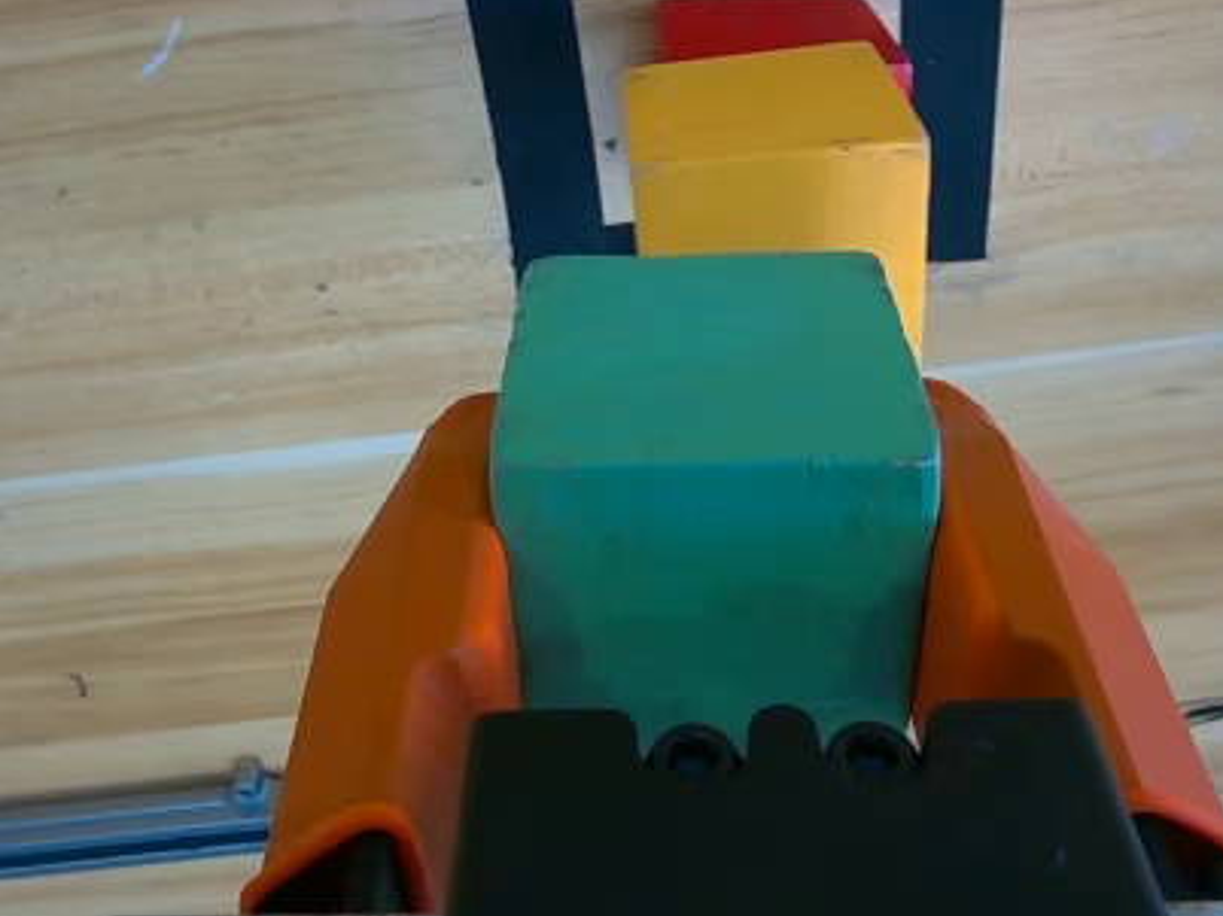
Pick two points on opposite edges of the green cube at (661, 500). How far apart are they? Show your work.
Real span ~ 4.0 cm
Edges: (494, 503), (941, 495)
Apparent span = sqrt((941 - 494)**2 + (503 - 495)**2) = 447 px
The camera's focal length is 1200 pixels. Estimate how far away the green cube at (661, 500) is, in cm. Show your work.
Depth = focal length * real span / apparent span = 1200 * 4.0 / 447 = 10.7 cm
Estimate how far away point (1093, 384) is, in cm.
28.1
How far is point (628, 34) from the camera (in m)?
0.230
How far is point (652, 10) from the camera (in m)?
0.227
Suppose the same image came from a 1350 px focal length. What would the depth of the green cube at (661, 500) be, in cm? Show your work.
Depth = focal length * real span / apparent span = 1350 * 4.0 / 447 = 12.1 cm
